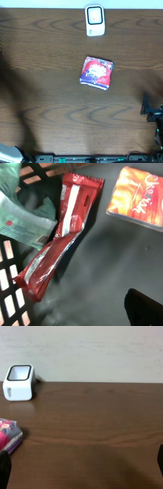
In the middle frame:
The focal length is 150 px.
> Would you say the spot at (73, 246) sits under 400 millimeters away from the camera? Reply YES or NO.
YES
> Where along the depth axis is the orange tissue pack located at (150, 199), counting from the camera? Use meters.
0.17 meters.
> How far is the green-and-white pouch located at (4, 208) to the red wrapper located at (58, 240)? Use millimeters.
76 millimeters or so.
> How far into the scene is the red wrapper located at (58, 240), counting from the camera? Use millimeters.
182 millimeters or so.
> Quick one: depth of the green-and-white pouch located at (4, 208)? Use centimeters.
12 centimeters or so.
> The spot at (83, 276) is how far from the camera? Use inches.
That's 8 inches.
